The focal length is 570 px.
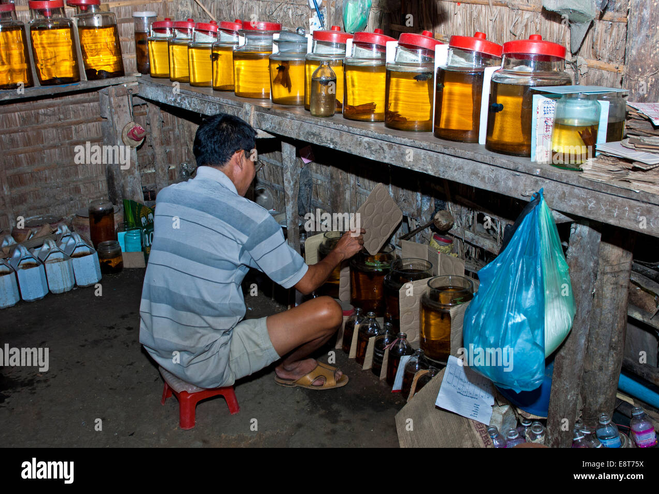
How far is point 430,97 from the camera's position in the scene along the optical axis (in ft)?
8.52

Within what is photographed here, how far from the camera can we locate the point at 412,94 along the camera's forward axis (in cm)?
259

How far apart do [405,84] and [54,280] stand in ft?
10.3

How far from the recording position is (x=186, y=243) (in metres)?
2.51

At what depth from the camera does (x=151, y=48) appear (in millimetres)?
4777

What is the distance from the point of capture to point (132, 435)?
9.19ft

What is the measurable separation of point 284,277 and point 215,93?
1802mm

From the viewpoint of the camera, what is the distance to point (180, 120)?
5.74 m

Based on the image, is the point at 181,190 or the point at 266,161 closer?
the point at 181,190

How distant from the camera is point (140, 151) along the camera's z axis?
5.67m

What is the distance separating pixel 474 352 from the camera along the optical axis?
2.08 m

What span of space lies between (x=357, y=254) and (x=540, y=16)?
173 cm

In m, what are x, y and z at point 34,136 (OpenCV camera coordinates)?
(-2.54, -0.95, 4.97)

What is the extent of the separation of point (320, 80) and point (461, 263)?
1.24 m

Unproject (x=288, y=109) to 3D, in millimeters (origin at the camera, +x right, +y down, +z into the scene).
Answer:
(-235, -783, 3261)

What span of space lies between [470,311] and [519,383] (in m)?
0.31

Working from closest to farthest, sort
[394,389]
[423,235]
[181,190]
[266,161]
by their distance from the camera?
[181,190]
[394,389]
[423,235]
[266,161]

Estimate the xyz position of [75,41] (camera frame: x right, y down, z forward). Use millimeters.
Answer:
(-2156, -1751, 4894)

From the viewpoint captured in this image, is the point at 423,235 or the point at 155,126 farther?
the point at 155,126

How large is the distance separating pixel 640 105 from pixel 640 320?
42.8 inches

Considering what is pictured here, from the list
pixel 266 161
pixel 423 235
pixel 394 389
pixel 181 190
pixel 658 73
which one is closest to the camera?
pixel 658 73

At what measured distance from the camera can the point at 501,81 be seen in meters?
2.15

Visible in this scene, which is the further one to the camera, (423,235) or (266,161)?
(266,161)
